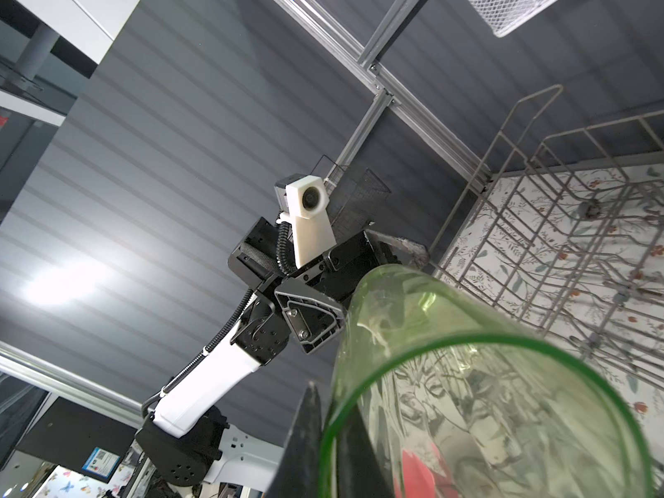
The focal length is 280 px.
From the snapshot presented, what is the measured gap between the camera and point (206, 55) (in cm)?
64.2

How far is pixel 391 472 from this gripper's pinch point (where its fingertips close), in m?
0.04

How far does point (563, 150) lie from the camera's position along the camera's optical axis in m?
0.58

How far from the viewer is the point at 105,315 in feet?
2.22

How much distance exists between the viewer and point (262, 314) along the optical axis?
33.4cm

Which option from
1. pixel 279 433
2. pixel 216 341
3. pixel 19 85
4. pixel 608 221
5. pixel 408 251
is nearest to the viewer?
pixel 408 251

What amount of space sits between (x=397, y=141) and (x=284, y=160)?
1.041 feet

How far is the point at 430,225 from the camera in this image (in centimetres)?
83.1

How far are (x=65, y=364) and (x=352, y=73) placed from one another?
979 mm

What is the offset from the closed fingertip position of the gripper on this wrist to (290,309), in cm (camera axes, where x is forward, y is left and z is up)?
(14.0, 3.6, 0.2)

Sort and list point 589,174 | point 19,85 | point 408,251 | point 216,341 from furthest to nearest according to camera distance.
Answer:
point 19,85
point 589,174
point 216,341
point 408,251

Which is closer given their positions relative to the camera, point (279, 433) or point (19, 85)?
point (279, 433)

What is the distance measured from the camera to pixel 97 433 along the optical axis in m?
0.73

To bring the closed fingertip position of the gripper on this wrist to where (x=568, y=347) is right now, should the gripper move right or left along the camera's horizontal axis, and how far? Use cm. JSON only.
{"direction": "right", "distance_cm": 35.1}

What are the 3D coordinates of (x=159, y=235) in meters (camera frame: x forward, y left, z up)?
(0.675, 0.418, 0.030)

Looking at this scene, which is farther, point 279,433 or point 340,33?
point 279,433

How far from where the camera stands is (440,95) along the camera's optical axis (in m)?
0.67

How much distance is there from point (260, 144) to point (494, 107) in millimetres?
540

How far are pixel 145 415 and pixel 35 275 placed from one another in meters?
0.49

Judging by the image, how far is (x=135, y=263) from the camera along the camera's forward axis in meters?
0.67

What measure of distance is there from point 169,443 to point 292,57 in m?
0.77

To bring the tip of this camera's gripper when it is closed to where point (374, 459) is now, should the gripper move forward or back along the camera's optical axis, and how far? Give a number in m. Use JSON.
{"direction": "back", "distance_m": 0.031}

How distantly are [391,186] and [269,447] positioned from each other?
639 millimetres

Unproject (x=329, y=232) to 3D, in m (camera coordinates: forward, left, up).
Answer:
(0.283, 0.002, 0.016)

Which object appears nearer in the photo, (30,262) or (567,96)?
(567,96)

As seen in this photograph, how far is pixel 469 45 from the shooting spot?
19.95 inches

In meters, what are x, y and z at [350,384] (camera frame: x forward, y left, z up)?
(0.073, -0.005, -0.033)
